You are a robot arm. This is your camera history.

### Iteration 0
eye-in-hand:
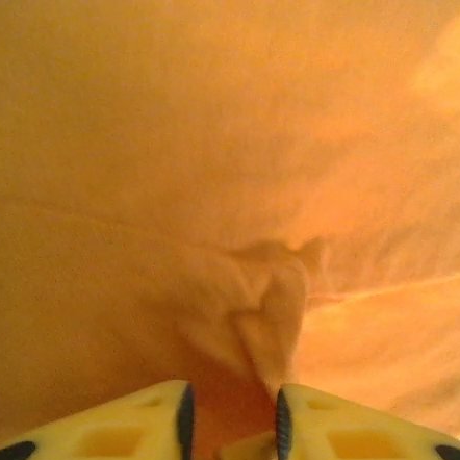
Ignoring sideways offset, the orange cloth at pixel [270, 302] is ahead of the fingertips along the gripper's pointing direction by 1.3 inches.

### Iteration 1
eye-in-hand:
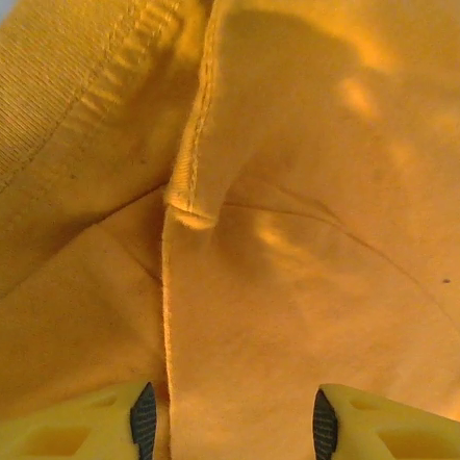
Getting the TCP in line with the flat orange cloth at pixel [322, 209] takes 1.0 inches to the right and 1.1 inches up.

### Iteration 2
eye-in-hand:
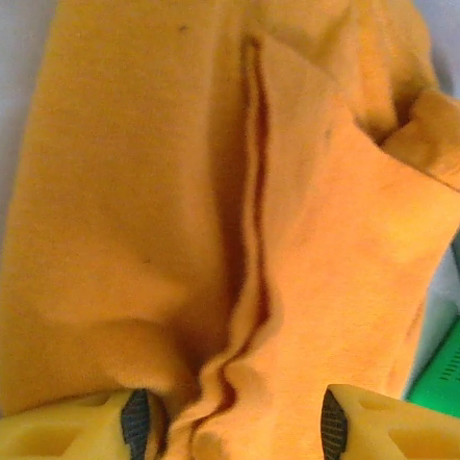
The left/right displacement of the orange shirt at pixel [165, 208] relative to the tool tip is 0.5 inches to the left.
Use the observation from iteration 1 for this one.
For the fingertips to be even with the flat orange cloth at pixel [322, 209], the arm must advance 1.9 inches.
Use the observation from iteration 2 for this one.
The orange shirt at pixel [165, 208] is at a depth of 3.2 inches.
